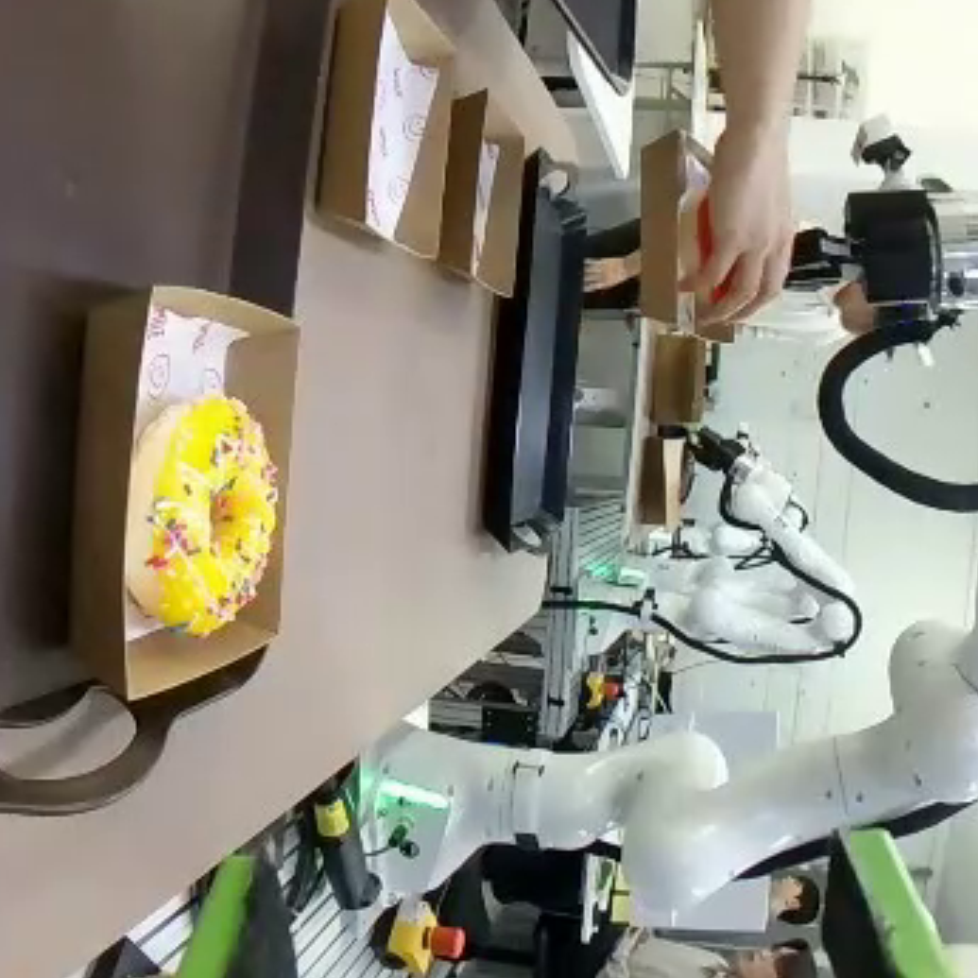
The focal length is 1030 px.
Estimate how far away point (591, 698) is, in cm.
290.4
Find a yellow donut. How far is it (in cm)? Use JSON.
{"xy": [199, 486], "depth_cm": 37.2}
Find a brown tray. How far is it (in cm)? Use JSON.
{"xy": [75, 18], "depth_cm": 30.7}
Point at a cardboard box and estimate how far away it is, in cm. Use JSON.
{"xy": [94, 557], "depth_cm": 33.5}
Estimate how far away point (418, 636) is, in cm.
80.1
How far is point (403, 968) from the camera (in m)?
1.219
